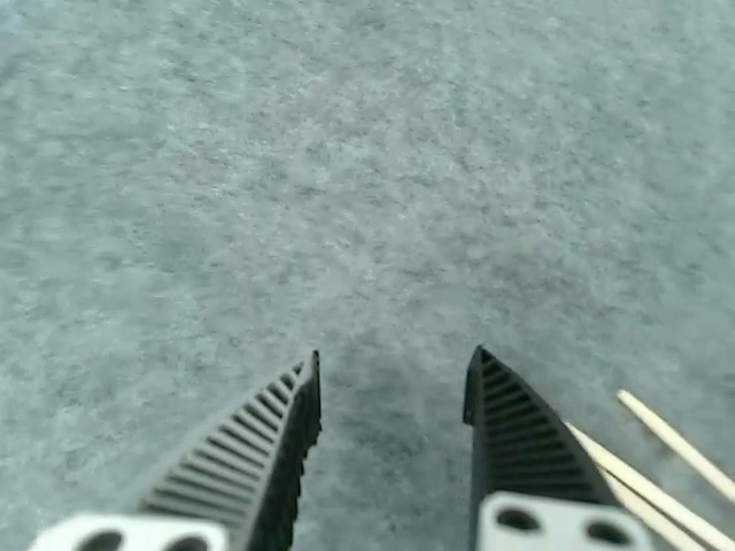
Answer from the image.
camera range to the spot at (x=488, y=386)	112 mm
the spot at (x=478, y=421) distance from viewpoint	101 mm
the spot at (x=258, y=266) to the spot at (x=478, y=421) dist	105 mm
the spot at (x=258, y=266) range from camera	182 mm
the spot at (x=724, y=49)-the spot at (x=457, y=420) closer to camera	the spot at (x=457, y=420)
